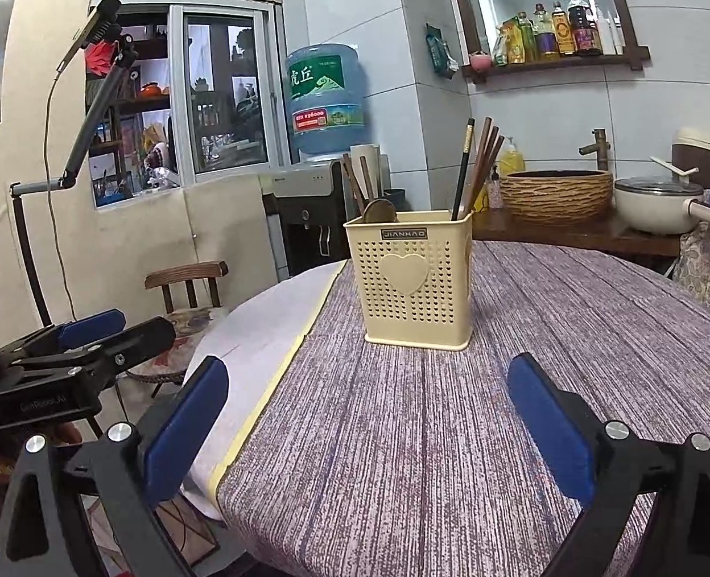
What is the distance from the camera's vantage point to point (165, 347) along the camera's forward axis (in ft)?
0.543

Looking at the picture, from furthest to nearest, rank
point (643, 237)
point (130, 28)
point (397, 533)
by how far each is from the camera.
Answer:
point (130, 28)
point (643, 237)
point (397, 533)

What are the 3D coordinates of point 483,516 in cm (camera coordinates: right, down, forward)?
(8.4, 15.6, 18.8)

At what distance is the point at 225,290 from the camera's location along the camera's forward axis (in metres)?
1.165

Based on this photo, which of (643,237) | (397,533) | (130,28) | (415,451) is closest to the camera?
(397,533)

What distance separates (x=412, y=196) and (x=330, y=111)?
0.401 meters

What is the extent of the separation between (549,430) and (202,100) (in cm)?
133.8

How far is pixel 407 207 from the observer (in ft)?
3.928

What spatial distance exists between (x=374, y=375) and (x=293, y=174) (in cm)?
89.6

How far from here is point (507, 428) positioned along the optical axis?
0.263 meters

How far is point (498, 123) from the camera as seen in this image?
3.966ft

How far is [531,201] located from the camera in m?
0.863

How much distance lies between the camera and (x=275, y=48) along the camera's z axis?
112.8 centimetres

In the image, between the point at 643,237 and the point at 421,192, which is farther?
the point at 421,192

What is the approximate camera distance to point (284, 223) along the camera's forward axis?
1246mm

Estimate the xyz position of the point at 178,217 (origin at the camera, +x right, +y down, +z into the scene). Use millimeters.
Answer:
(-568, -216, 1008)

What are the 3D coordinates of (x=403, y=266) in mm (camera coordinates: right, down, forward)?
(54, -25, 385)

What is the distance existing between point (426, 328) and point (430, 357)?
3.4 centimetres

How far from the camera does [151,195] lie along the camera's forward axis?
3.076 feet

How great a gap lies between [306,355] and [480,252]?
483mm

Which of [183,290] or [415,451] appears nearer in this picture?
[415,451]

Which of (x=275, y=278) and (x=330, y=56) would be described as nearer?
(x=330, y=56)

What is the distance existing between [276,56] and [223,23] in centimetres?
26.7
